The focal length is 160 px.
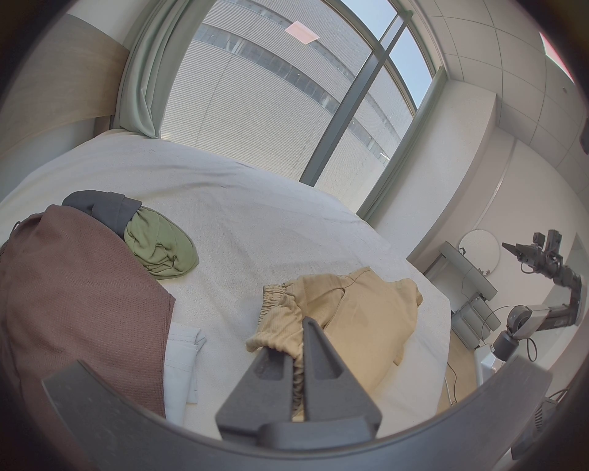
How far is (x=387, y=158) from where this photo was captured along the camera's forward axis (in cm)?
176.2

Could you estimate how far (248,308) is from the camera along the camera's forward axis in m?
0.222

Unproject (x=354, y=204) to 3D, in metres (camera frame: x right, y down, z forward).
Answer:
(0.809, -0.417, 2.031)

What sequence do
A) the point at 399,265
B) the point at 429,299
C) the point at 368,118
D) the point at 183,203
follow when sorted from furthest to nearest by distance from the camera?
the point at 368,118, the point at 399,265, the point at 429,299, the point at 183,203

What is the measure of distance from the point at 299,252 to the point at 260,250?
0.113 meters

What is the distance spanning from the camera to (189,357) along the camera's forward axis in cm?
12.4

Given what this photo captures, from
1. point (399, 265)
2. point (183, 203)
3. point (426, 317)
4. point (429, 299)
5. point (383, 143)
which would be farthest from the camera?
point (383, 143)

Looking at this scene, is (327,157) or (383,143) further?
(383,143)

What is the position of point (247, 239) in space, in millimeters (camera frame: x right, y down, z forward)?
(-106, 9, 352)

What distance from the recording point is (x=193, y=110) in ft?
2.458

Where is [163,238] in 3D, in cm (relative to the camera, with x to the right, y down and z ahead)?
(-19.8, 0.4, 20.0)

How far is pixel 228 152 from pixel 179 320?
48.29 inches

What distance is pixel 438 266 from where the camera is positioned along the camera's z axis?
5.881 feet

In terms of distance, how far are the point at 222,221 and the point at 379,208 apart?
2118mm

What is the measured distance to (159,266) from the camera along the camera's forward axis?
0.183 metres

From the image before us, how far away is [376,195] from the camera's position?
186.5 cm

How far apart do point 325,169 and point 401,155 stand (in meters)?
1.076

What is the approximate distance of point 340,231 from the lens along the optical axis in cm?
74.2

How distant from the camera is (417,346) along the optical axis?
298mm

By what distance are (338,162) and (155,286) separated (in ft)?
5.601

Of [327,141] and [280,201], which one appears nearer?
[280,201]

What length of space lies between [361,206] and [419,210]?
2.441ft

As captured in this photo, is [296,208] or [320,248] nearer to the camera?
[320,248]
